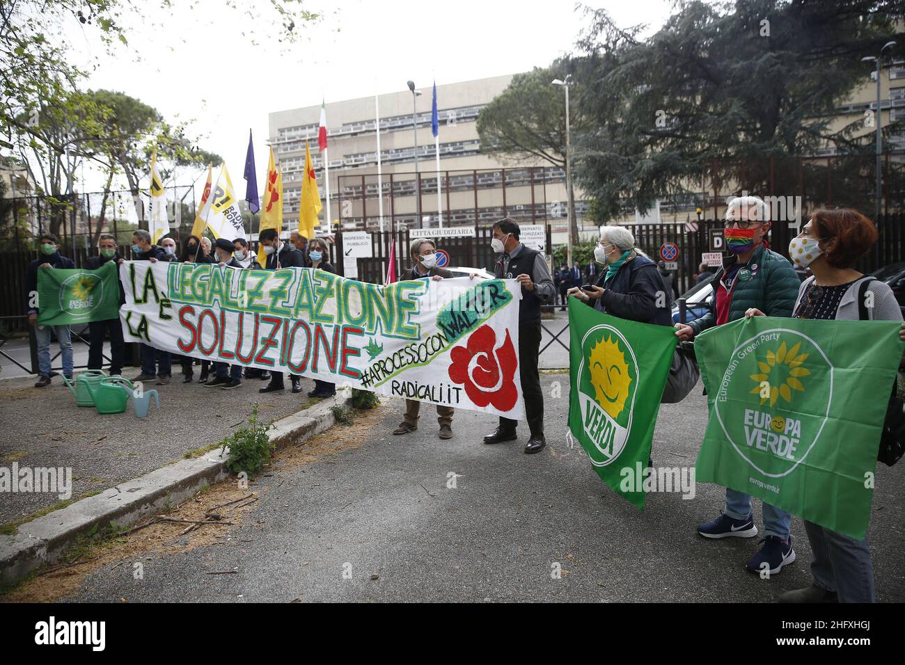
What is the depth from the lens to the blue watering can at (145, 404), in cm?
652.7
